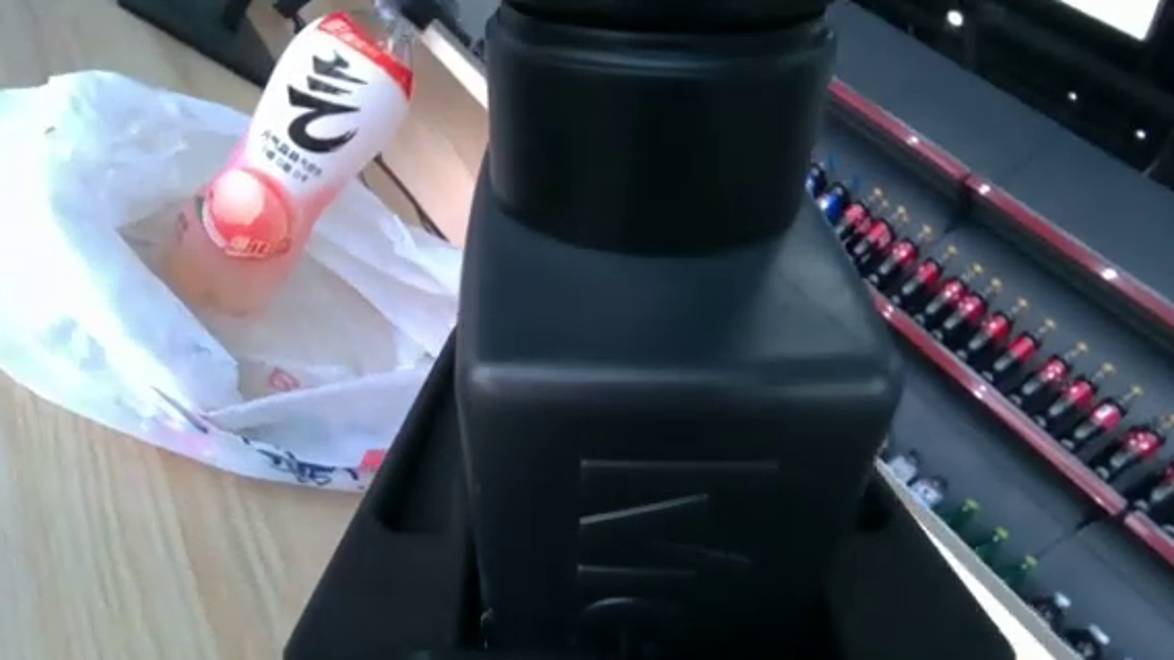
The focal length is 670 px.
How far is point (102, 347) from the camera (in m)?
0.256
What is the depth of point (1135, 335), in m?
1.762
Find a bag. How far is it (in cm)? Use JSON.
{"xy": [139, 366], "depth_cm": 26.0}
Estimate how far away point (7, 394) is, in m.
0.256
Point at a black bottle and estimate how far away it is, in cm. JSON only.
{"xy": [1009, 364], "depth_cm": 187.3}
